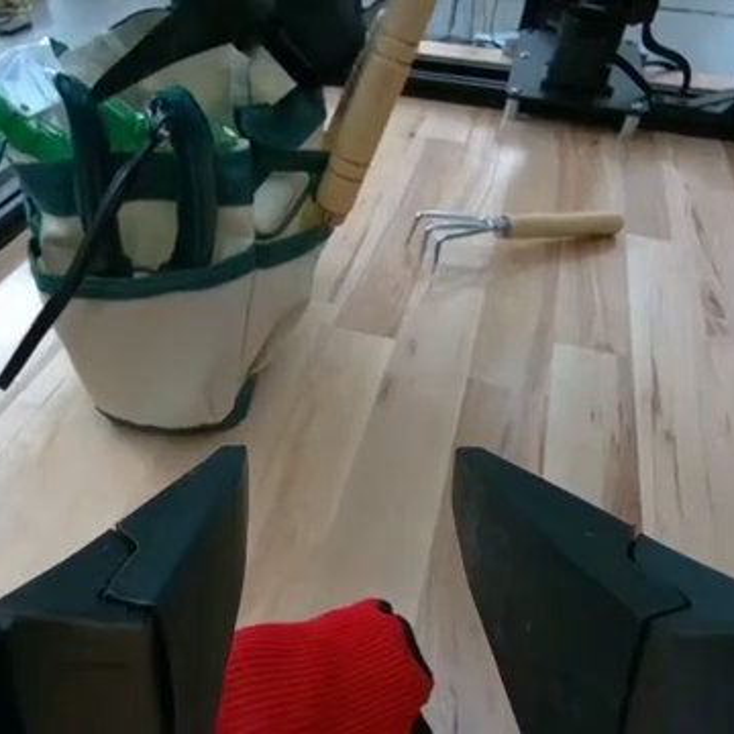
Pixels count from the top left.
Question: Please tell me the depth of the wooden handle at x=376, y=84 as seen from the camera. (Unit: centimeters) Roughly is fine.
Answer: 25 cm

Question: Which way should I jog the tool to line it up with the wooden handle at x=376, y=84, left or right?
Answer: right

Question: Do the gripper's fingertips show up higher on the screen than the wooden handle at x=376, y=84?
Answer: no

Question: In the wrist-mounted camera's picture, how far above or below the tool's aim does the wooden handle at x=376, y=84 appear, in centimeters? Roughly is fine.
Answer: up: 7 cm

